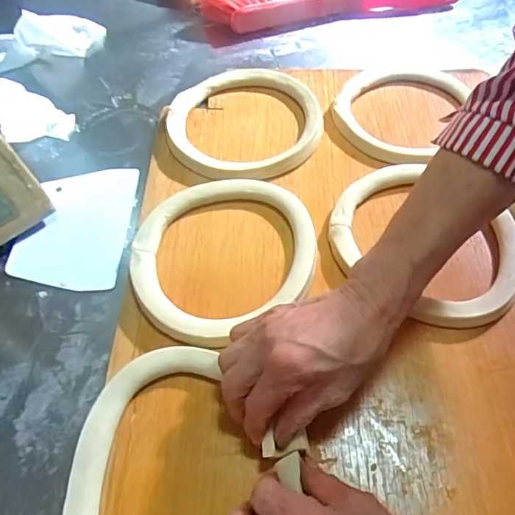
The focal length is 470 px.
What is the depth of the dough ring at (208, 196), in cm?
44.2
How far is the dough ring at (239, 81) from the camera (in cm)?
55.3
